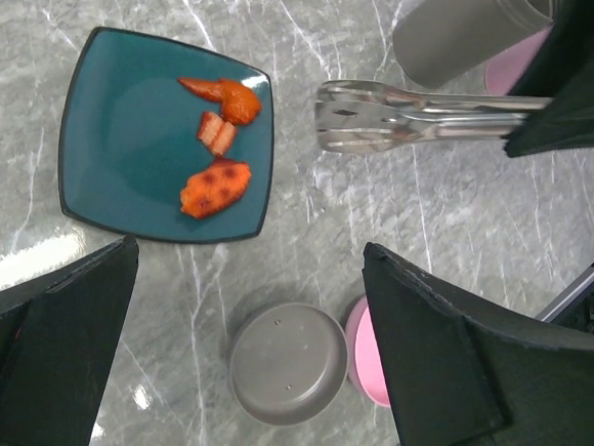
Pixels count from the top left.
the food at (215, 189) forward separation from the fingertips along the approach axis (inches) = 6.0
the teal plate at (130, 149) forward separation from the fingertips along the approach axis (inches) = 6.8
the teal plate at (130, 149) left/right from fingers (inches) = left: 4.4
the food at (215, 189) lateral position vs fingertips (inches) = left: 1.6
